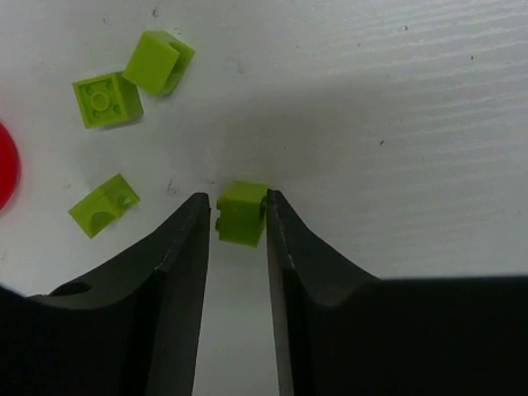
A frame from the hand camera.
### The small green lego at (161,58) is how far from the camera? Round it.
5 inches.

